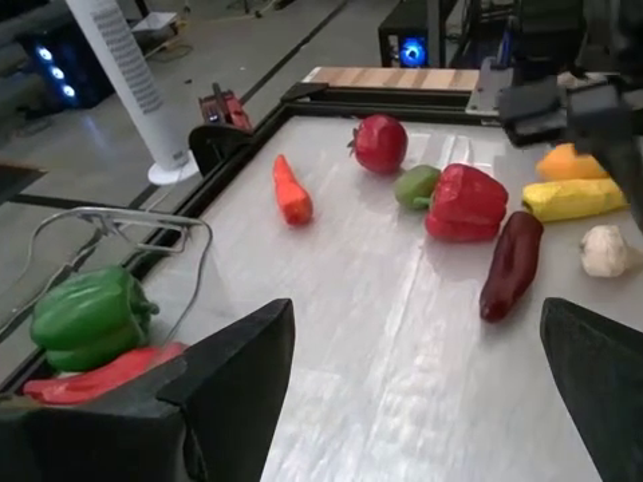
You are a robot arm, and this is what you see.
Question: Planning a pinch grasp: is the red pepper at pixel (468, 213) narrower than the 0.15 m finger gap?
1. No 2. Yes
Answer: 2

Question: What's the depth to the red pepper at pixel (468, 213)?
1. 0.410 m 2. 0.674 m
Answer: 1

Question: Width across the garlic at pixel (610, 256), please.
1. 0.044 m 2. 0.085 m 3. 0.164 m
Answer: 1

